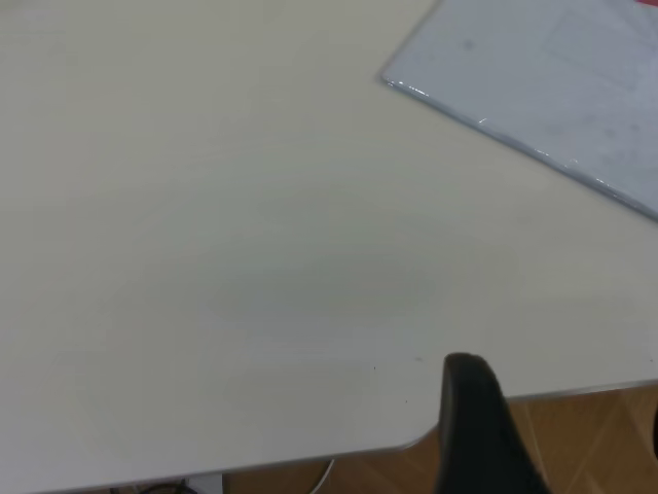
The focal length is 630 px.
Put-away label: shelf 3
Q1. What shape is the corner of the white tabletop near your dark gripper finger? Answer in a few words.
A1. Rounded

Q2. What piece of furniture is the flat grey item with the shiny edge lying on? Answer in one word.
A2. Table

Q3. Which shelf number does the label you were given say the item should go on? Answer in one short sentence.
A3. The label says it should go on shelf 3.

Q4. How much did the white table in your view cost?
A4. I can't tell the table's price from this photo.

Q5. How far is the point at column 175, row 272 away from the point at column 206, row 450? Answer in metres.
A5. 0.144 m

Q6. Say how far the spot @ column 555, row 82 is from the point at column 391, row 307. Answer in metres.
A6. 0.273 m

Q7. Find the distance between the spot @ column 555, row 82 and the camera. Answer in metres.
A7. 0.589 m

